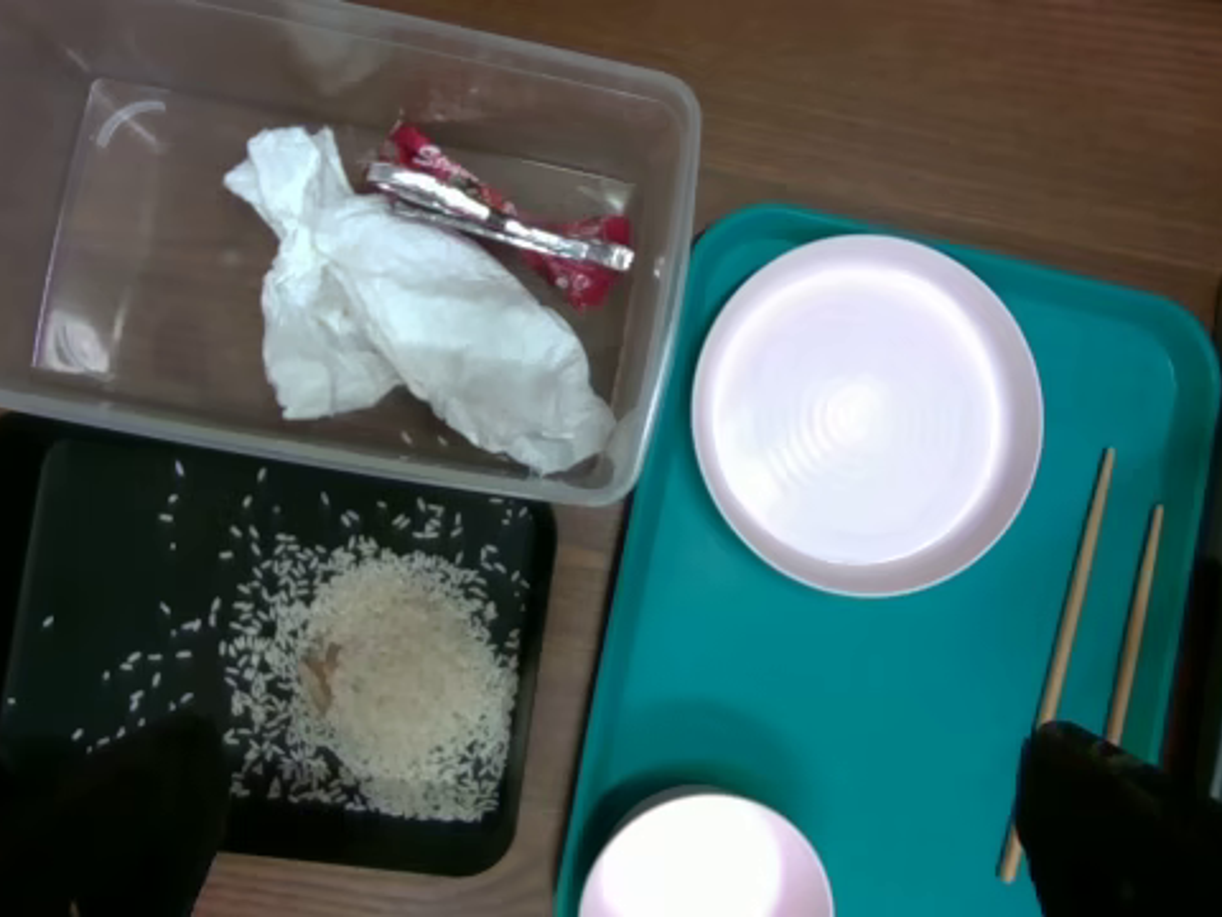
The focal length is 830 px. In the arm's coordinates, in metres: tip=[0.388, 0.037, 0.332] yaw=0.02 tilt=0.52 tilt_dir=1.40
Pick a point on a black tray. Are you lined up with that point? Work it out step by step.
Black tray: at (82, 480)
Spot straight below the gripper: (556, 562)
Error right in the picture ≈ -0.236 m
Error up in the picture ≈ 0.039 m
Picture right, in the arm's axes = (cos(yaw), sin(yaw)) = (cos(0.02), sin(0.02)) = (1.000, 0.020)
Picture up, in the arm's axes = (-sin(yaw), cos(yaw)) = (-0.020, 1.000)
Move = error right * picture right + error up * picture up = -0.236 * (1.000, 0.020) + 0.039 * (-0.020, 1.000) = (-0.237, 0.034) m
Goal = tip + move = (0.388, 0.037) + (-0.237, 0.034) = (0.151, 0.071) m
Distance to move = sqrt((-0.237)^2 + 0.034^2) = 0.239 m
Lined up (within 0.02 m)? 0.239 >= 0.02, so no
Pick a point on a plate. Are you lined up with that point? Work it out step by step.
Plate: at (864, 390)
Spot straight below the gripper: (556, 562)
Error right in the picture ≈ 0.163 m
Error up in the picture ≈ 0.093 m
Picture right, in the arm's axes = (cos(yaw), sin(yaw)) = (cos(0.02), sin(0.02)) = (1.000, 0.020)
Picture up, in the arm's axes = (-sin(yaw), cos(yaw)) = (-0.020, 1.000)
Move = error right * picture right + error up * picture up = 0.163 * (1.000, 0.020) + 0.093 * (-0.020, 1.000) = (0.161, 0.096) m
Goal = tip + move = (0.388, 0.037) + (0.161, 0.096) = (0.549, 0.133) m
Distance to move = sqrt(0.161^2 + 0.096^2) = 0.187 m
Lined up (within 0.02 m)? 0.187 >= 0.02, so no
